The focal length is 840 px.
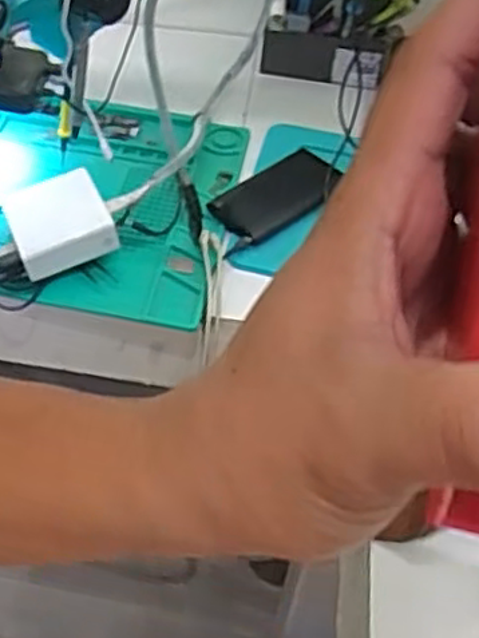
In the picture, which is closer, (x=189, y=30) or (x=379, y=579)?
(x=379, y=579)

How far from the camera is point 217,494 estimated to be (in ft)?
0.69

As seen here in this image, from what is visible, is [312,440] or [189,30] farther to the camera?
[189,30]

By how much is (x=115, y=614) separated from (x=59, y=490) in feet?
3.82

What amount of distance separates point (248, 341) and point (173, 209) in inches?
25.43

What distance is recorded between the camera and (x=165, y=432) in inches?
8.95

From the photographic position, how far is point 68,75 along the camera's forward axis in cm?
74.9

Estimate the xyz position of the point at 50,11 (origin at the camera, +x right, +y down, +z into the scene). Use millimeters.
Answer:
(-168, -275, 716)

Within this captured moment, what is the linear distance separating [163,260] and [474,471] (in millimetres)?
630

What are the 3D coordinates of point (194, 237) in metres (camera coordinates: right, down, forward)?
(-0.041, -0.075, 0.759)

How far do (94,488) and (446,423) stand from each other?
0.384 feet

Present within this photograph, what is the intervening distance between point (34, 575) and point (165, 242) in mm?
810

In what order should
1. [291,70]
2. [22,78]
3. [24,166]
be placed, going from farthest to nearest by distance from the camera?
1. [291,70]
2. [24,166]
3. [22,78]

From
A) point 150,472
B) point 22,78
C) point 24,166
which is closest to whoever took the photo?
point 150,472

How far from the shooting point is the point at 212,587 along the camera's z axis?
1.34 meters

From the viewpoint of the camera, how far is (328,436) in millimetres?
180

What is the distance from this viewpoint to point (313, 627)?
1.28 m

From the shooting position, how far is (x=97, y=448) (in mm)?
239

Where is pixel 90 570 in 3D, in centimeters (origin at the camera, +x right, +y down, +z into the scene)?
(-23.8, 39.3, 135.8)

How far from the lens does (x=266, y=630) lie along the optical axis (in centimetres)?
131.0

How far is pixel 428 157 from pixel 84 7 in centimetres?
59.7

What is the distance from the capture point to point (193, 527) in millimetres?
222
